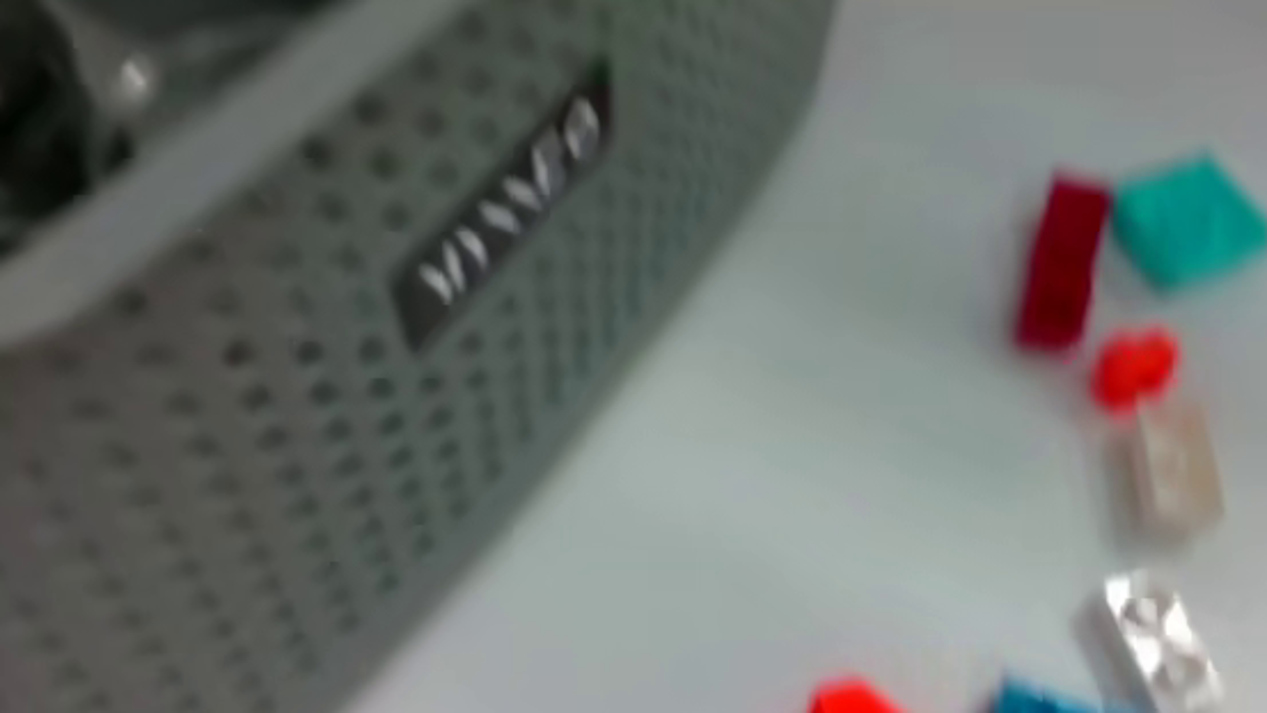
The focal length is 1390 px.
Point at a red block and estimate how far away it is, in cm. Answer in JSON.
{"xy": [1077, 212], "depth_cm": 36.0}
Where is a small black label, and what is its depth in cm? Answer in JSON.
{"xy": [454, 264], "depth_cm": 21.9}
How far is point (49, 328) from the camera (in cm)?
14.6
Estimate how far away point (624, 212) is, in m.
0.269
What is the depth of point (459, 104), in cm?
19.9
